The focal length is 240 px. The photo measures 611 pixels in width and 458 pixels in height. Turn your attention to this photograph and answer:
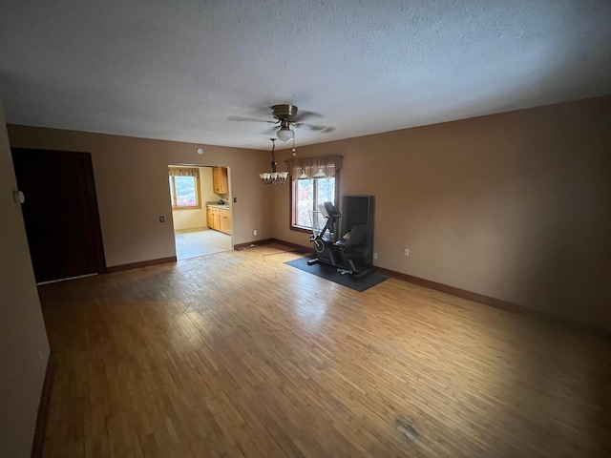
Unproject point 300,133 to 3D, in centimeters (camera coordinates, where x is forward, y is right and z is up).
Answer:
(388, -8, 155)

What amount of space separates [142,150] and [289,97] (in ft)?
11.1

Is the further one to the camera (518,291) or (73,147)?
(73,147)

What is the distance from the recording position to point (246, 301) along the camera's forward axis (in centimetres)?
322

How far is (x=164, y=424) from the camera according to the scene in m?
1.57

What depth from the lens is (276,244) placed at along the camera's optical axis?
6.24 metres

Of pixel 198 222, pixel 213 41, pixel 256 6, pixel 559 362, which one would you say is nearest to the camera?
pixel 256 6

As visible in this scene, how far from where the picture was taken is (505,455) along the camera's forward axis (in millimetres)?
1382

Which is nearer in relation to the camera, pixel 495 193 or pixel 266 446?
pixel 266 446

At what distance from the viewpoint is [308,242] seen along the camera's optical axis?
5.54m

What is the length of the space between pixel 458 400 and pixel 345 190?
345cm

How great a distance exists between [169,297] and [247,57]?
3087 mm

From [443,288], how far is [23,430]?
415cm

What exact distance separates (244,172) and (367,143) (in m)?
2.92

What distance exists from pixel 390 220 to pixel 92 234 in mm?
4961

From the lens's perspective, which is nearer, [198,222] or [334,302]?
[334,302]

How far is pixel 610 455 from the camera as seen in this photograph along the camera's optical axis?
1.39 metres

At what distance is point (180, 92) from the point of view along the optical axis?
7.12 ft

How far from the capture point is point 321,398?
176 cm

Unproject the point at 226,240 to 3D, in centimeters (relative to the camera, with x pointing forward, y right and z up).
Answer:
(661, -216, -33)

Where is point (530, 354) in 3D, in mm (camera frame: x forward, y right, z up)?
(2217, 2069, -1155)

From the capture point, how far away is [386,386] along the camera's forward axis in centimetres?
186

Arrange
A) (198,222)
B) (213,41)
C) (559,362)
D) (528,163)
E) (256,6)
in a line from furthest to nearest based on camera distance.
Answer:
(198,222) > (528,163) > (559,362) > (213,41) > (256,6)
